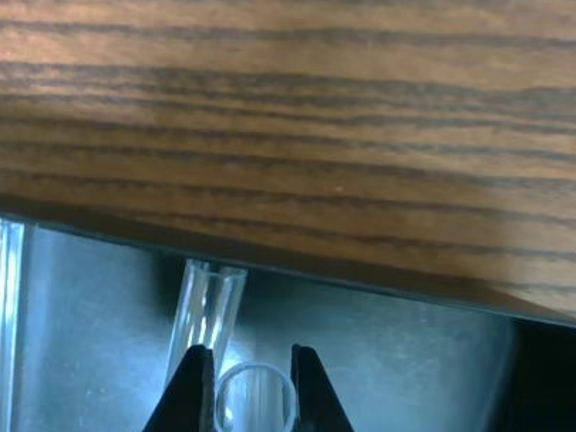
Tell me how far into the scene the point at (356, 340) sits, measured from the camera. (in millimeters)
About 142 mm.
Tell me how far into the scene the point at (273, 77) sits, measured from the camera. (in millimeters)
About 130 mm.
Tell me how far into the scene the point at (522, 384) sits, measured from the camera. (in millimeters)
About 136 mm.
